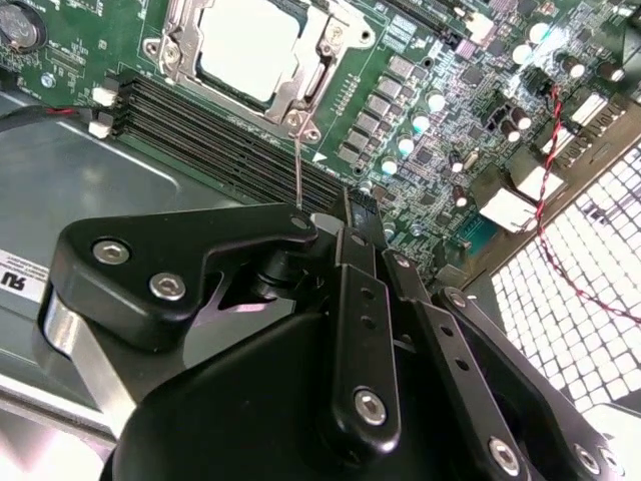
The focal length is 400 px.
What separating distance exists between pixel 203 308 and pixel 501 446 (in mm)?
68

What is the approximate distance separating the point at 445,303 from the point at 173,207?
0.546 feet

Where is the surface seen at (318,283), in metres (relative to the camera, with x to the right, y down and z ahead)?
(0.000, 0.013, 0.112)

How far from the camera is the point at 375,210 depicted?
0.156 m

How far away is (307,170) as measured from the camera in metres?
0.228

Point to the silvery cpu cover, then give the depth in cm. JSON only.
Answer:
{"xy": [315, 72], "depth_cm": 19.2}

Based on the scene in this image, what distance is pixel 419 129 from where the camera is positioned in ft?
0.653

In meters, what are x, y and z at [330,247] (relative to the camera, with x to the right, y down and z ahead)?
(0.003, 0.003, 0.122)

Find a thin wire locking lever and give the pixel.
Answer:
[296,165]

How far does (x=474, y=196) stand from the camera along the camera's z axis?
210 mm

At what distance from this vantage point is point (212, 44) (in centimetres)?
19.0

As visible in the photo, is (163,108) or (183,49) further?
(163,108)

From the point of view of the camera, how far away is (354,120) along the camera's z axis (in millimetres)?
209

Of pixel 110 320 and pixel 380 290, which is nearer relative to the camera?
pixel 110 320

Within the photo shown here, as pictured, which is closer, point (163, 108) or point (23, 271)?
point (23, 271)

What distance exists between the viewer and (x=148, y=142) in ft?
0.766

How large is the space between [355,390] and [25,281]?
0.507 feet

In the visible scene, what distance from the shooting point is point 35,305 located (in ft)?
0.502
